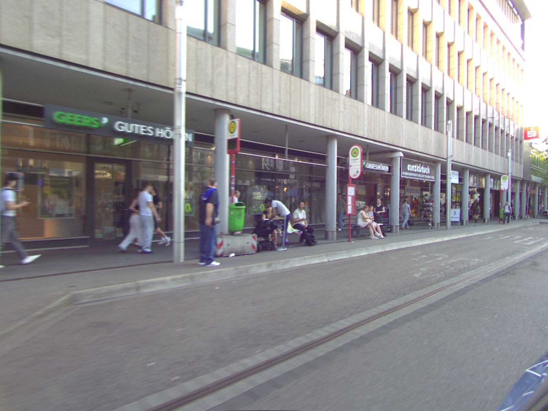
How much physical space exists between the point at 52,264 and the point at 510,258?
38.3 ft

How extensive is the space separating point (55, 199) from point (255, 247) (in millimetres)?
5836

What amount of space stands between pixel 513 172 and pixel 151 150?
96.4 feet

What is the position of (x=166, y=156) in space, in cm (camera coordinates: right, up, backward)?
(-475, 210, -1484)

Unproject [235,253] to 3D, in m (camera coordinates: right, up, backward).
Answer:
(-0.99, -1.17, -8.63)

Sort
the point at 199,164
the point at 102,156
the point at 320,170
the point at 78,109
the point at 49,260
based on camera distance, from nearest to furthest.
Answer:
the point at 78,109 → the point at 49,260 → the point at 102,156 → the point at 199,164 → the point at 320,170

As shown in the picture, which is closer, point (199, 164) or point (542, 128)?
point (199, 164)

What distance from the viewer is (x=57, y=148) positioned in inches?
365

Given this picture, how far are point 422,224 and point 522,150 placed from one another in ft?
64.3

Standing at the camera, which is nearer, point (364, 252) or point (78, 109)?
point (78, 109)

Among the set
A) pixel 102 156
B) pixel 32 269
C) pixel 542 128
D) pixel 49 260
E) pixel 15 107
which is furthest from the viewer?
pixel 542 128

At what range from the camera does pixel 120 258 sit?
7849mm

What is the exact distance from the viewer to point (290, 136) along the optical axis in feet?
44.3

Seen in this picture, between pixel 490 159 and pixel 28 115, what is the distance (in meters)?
28.0

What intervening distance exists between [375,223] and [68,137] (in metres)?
11.5

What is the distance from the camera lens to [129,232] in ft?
29.1

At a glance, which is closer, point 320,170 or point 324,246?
point 324,246

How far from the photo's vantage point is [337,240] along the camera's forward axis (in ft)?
40.2

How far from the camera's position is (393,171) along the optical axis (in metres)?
16.2

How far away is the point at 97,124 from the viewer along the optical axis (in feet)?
23.0

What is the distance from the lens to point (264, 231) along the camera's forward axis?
950 cm

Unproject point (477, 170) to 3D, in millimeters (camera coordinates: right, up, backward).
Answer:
(15842, 2659, -26867)

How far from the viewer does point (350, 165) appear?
12336mm
